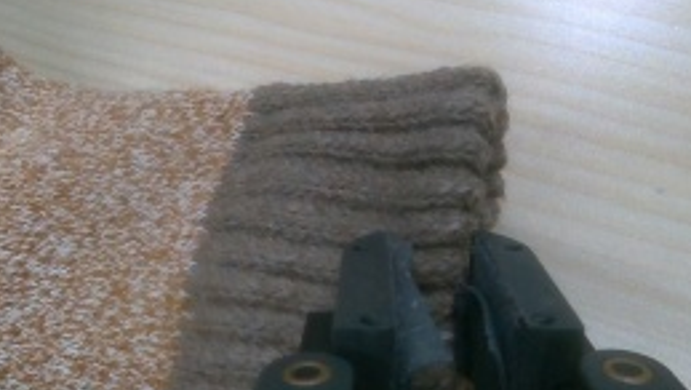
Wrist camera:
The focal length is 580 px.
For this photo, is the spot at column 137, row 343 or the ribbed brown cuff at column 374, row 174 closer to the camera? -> ribbed brown cuff at column 374, row 174
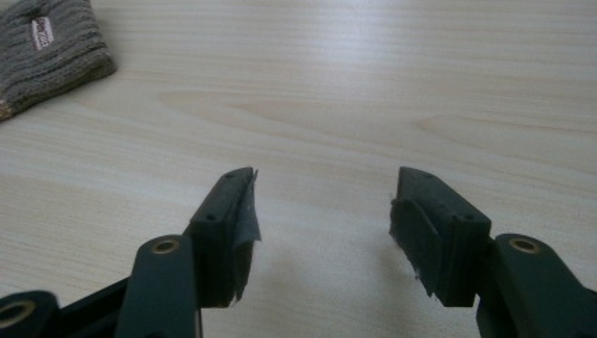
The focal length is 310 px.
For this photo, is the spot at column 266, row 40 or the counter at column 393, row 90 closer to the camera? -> counter at column 393, row 90
